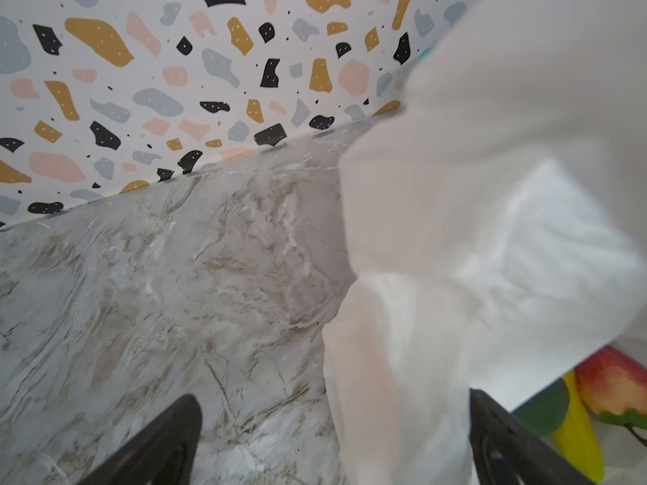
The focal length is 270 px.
Between the spot at pixel <81, 411> and the spot at pixel <487, 422>, the one closer to the camera is the spot at pixel <487, 422>.
The spot at pixel <81, 411> lies at a distance from the spot at pixel <330, 38> of about 56 centimeters.
When the spot at pixel <49, 150> and the spot at pixel <12, 50> are compared by distance to the camera, the closer is the spot at pixel <12, 50>.
Comparing the spot at pixel <330, 38> with the spot at pixel <260, 432>, the nearer to the camera is the spot at pixel <260, 432>.
The estimated depth of the spot at pixel <143, 86> from the camera is 40 centimeters.
Going straight from the spot at pixel <260, 432> to the spot at pixel <12, 50> covers 49 centimeters.
Measured in 3D, the distance from the spot at pixel <143, 86> to the spot at pixel <49, 150> is 17 centimeters.
